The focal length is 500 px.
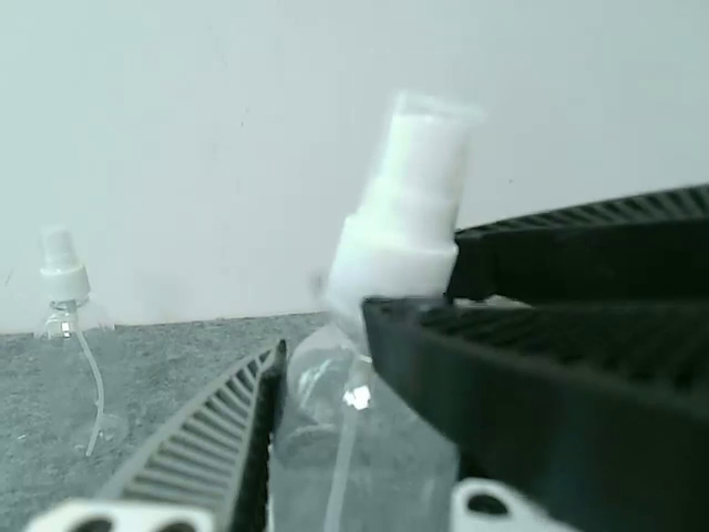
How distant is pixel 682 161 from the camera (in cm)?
46.4

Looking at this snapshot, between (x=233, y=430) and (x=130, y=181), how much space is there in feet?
1.113

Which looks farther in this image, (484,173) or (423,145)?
(484,173)

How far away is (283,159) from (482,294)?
1.047ft

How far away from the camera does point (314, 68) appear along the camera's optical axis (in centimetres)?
36.7

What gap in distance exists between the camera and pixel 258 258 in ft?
1.435

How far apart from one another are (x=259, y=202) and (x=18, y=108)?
0.178m

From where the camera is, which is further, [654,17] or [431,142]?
[654,17]

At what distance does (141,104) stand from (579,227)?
343 millimetres

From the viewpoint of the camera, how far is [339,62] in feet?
1.208

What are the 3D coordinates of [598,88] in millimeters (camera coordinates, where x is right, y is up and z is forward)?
(209, 143, 415)

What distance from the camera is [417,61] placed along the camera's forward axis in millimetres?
377

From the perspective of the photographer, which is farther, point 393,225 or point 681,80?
point 681,80

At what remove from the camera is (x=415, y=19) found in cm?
36.2

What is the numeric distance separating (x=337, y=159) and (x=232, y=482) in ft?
1.142

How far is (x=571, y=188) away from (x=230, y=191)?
30.2 cm

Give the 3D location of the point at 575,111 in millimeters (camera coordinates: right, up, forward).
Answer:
(193, 126, 422)

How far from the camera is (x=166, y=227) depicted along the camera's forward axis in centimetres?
40.9

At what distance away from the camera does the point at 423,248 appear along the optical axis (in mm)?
86

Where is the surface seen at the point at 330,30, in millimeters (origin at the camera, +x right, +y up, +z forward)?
(-10, 163, 356)

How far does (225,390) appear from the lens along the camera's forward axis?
103mm
